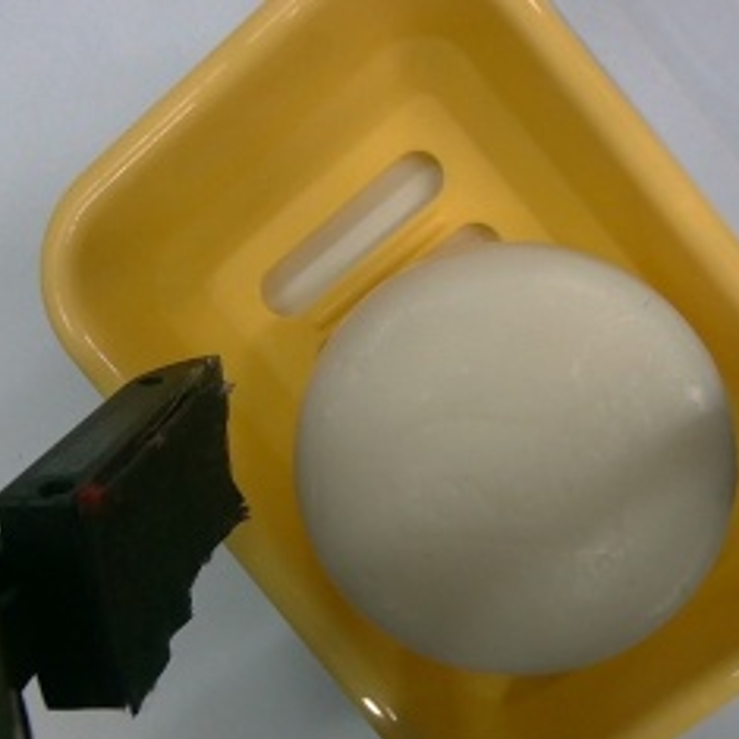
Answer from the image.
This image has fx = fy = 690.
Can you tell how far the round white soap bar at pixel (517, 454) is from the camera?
Roughly 10 centimeters.

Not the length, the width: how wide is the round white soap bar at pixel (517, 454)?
Roughly 6 centimeters.

